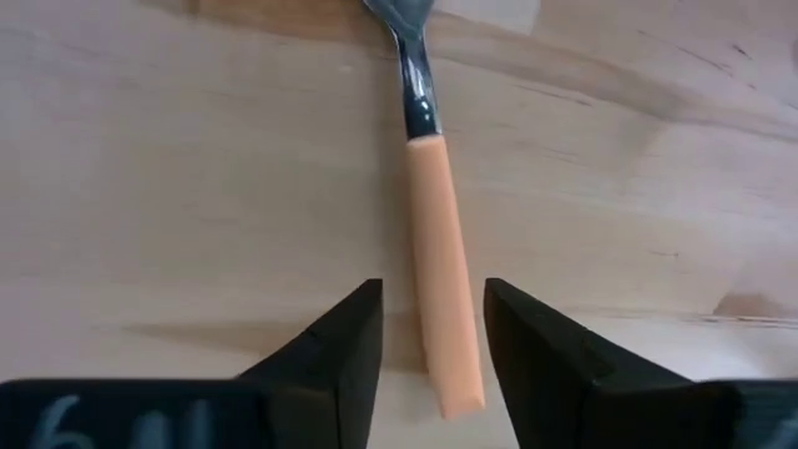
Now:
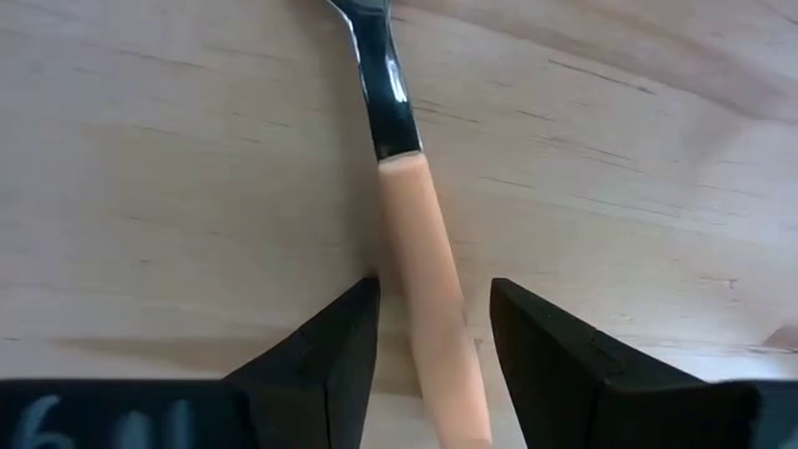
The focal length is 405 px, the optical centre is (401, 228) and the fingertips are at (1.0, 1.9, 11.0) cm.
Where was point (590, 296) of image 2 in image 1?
[562, 272]
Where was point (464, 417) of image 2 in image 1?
[463, 386]
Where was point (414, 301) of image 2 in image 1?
[425, 279]
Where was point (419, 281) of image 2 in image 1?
[428, 260]
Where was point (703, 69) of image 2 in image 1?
[621, 84]
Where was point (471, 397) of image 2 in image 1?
[470, 368]
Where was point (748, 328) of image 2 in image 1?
[696, 298]
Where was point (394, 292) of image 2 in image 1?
[406, 274]
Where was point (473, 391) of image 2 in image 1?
[471, 362]
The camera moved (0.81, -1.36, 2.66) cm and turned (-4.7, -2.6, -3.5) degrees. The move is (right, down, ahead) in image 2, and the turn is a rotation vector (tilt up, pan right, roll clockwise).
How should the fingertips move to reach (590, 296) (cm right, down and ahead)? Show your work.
Same point in image 1: (562, 272)
Lens distortion: small
Corrected for the turn = (562, 272) rotated by (4.7, 2.6, 3.5) degrees = (581, 250)
Shift in y = 250 - 296 = -46 px
Pixels from centre = 250 - 228 = 22 px
Depth = (focal length * move down - pixels from centre * move ahead) / shift = (405 * (-1.36) - 22 * 2.66) / (-46) = (-550.8 - 58.52) / (-46) = -609.32 / (-46) = 13.2 cm
Right of the camera = (x - centre x) * depth / focal length = (590 - 401) * 13.2 / 405 = 6.2 cm
Down from the camera = (y - centre y) * depth / focal length = (296 - 228) * 13.2 / 405 = 2.2 cm
From the fingertips = (right, down, depth) - fingertips = (6.2, 2.2, 13.2) - (1.0, 1.9, 11.0) = (5.2, 0.3, 2.2) cm
Between the fingers? no
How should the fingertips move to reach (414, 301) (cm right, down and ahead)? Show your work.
Same point in image 1: (425, 279)
Lens distortion: small
Corrected for the turn = (425, 279) rotated by (4.7, 2.6, 3.5) degrees = (441, 248)
Shift in y = 248 - 301 = -53 px
Pixels from centre = 248 - 228 = 20 px
Depth = (focal length * move down - pixels from centre * move ahead) / shift = (405 * (-1.36) - 20 * 2.66) / (-53) = (-550.8 - 53.2) / (-53) = -604 / (-53) = 11.4 cm
Right of the camera = (x - centre x) * depth / focal length = (414 - 401) * 11.4 / 405 = 0.4 cm
Down from the camera = (y - centre y) * depth / focal length = (301 - 228) * 11.4 / 405 = 2.1 cm
From the fingertips = (right, down, depth) - fingertips = (0.4, 2.1, 11.4) - (1.0, 1.9, 11.0) = (-0.6, 0.2, 0.4) cm
Between the fingers? yes
